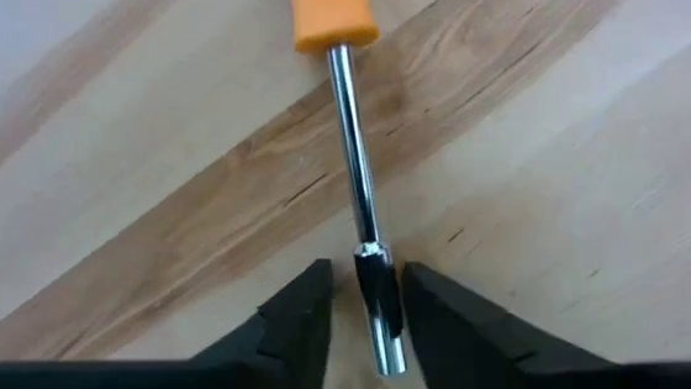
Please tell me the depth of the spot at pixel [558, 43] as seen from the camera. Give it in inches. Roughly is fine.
4 inches
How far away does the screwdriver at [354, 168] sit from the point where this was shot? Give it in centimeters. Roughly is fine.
10 centimeters
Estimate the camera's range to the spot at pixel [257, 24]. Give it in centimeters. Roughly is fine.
10 centimeters
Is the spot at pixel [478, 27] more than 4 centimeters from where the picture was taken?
Yes
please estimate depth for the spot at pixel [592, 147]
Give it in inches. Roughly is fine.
4 inches
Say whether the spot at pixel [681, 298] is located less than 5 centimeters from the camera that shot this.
No
